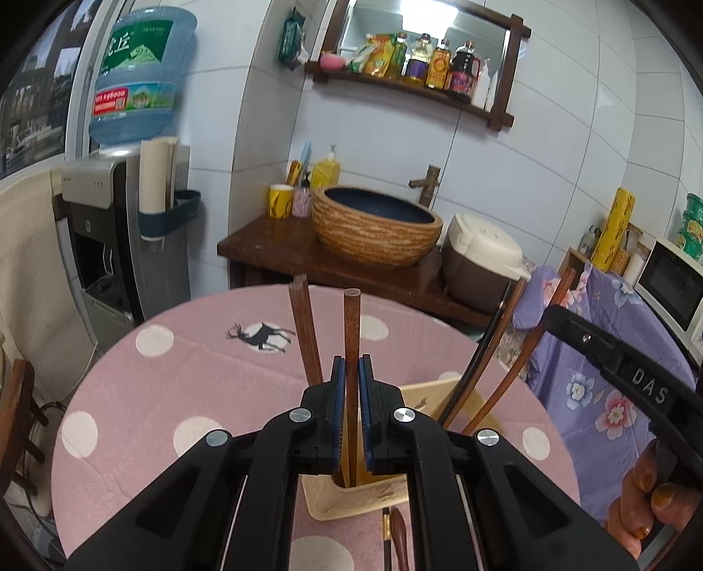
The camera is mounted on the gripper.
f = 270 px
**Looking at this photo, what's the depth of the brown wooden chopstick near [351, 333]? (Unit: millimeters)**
It's about 118 millimeters away.

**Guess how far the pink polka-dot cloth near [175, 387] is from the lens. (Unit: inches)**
The pink polka-dot cloth near [175, 387] sits about 11.4 inches away.

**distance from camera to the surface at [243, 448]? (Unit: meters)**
Approximately 0.064 meters.

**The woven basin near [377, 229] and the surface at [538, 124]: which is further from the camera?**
The surface at [538, 124] lies farther out.

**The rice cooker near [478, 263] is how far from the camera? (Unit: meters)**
Close to 0.560 meters.

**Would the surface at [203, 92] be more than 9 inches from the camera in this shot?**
yes

